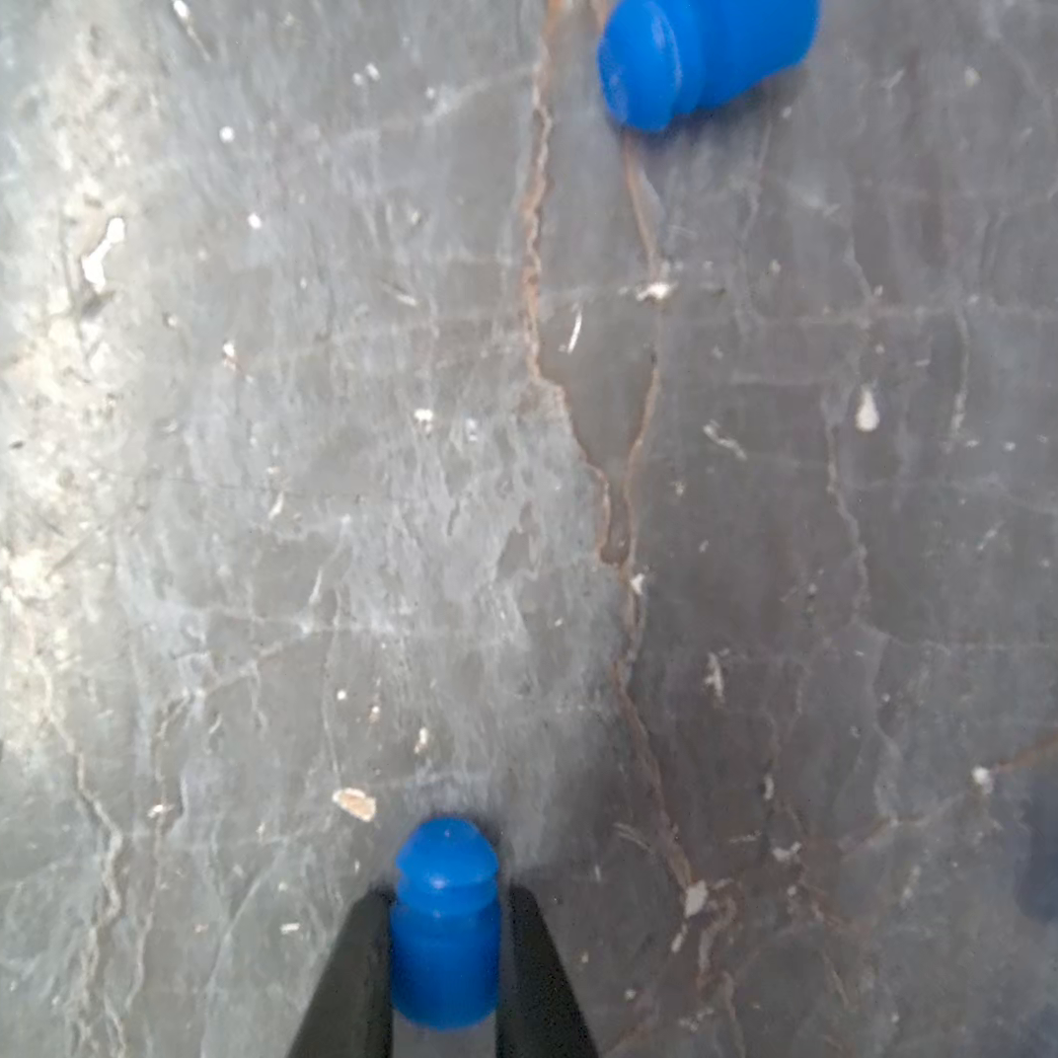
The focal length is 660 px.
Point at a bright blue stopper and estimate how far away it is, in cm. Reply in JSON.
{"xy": [678, 51], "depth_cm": 7.4}
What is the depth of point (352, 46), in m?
0.081
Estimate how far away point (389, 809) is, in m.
0.096
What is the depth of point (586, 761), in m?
0.098
